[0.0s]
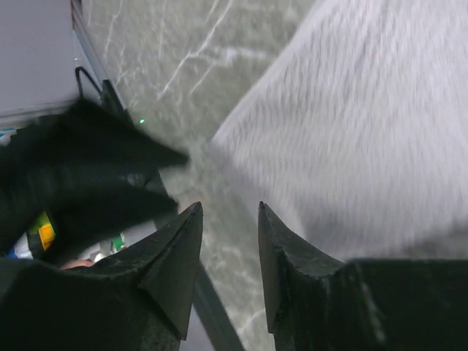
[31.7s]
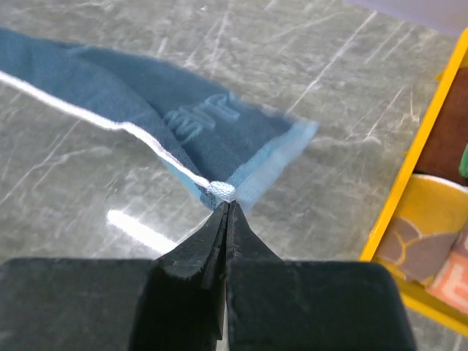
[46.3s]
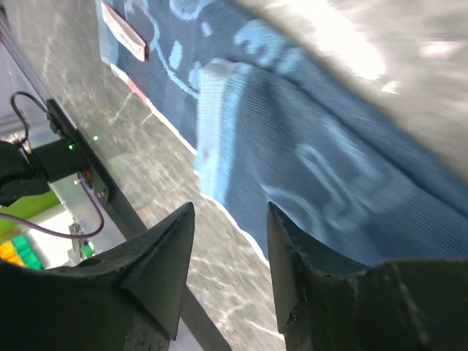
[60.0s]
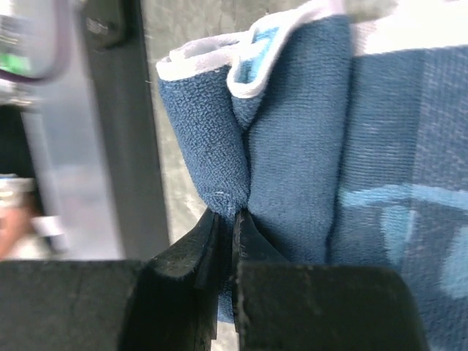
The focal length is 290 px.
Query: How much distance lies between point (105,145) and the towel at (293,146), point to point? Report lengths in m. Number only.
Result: 0.261
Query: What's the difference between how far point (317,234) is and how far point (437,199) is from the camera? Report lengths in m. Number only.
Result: 0.024
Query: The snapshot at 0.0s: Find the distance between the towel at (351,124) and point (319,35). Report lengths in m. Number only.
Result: 0.051
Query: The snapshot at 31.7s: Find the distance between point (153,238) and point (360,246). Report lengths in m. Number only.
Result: 0.319
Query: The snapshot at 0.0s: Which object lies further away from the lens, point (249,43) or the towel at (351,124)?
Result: point (249,43)
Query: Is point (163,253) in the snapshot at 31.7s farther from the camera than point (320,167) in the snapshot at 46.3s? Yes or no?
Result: Yes.
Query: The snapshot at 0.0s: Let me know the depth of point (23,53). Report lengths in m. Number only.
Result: 0.588
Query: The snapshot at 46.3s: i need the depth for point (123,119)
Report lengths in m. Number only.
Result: 0.328
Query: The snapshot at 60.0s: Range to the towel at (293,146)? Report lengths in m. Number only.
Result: 0.110
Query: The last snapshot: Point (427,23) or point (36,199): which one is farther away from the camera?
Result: point (36,199)
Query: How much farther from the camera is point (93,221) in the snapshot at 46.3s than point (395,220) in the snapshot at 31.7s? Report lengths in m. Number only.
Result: 0.323
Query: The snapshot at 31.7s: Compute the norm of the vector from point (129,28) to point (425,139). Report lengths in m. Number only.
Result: 0.530
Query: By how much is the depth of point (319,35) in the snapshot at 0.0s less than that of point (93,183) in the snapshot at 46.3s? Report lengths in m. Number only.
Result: 0.352
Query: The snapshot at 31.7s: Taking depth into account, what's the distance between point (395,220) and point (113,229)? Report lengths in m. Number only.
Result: 0.430
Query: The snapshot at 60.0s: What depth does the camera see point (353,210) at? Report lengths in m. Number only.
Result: 0.109
